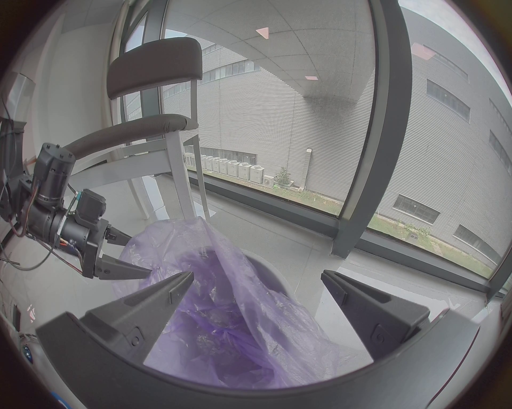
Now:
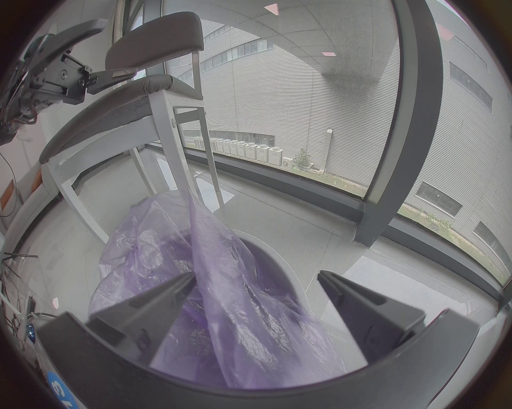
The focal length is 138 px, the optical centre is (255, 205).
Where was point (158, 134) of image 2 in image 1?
[170, 166]
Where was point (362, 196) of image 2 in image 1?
[337, 214]
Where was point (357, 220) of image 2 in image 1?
[333, 235]
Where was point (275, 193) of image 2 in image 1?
[260, 213]
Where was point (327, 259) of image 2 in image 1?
[308, 271]
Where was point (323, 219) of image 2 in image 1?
[303, 236]
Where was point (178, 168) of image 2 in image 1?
[184, 196]
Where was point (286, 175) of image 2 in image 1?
[269, 196]
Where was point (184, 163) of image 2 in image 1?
[189, 191]
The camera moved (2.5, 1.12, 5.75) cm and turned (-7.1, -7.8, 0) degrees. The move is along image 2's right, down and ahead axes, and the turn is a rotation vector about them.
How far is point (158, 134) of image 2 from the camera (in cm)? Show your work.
Same point in image 1: (170, 166)
Lens distortion: too large to triangulate
Depth ≈ 16.6 cm
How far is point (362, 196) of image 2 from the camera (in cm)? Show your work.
Same point in image 1: (337, 214)
Lens distortion: too large to triangulate
Depth ≈ 46.1 cm
